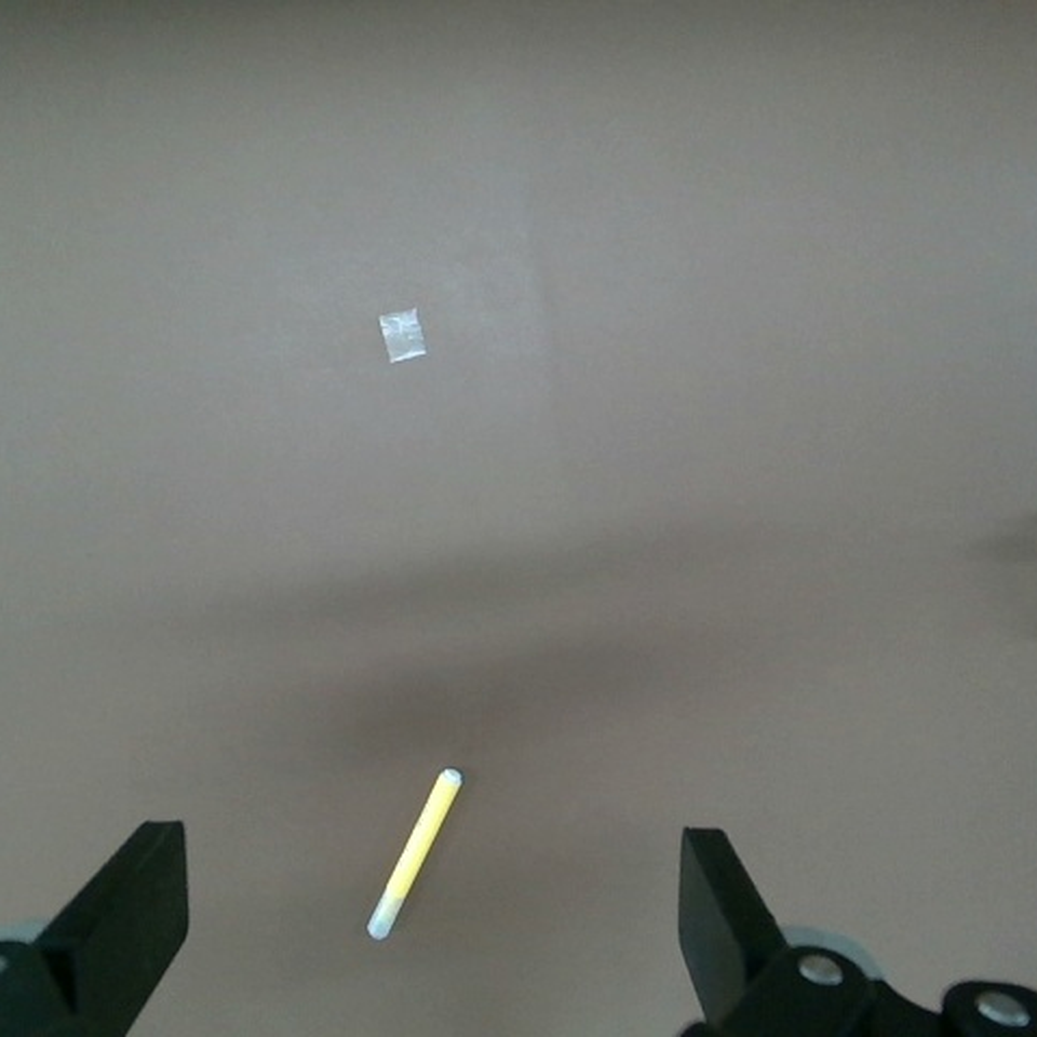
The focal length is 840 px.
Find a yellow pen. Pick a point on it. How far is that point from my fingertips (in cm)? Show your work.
Where the fingertips would meet: at (435, 844), depth ≈ 16.4 cm
Yellow pen: at (415, 850), depth ≈ 58.1 cm
Forward = object depth - fingertip depth = 58.1 - 16.4 = 41.7 cm
Right of the fingertips ≈ -4.0 cm
Down from the fingertips ≈ 16.2 cm
Straight-line distance = √(forward² + right² + down²) = √(41.7² + (-4.0)² + 16.2²) = 44.9 cm
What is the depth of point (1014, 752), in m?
0.599
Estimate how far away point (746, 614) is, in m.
0.576
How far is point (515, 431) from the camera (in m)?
0.553
